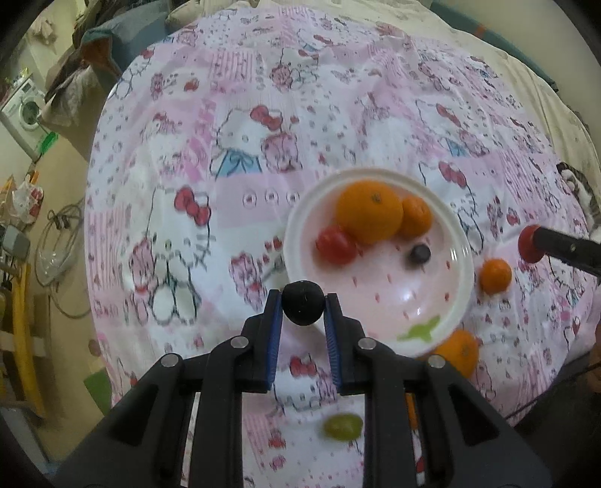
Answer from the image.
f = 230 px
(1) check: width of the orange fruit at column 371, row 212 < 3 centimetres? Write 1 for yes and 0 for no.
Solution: 0
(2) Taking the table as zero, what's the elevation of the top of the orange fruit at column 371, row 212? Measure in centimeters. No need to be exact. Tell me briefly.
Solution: It reaches 4 centimetres.
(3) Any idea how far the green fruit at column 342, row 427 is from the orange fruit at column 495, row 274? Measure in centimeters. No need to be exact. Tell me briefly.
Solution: About 22 centimetres apart.
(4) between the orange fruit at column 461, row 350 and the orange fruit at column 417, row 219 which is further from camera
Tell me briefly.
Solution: The orange fruit at column 417, row 219 lies farther out.
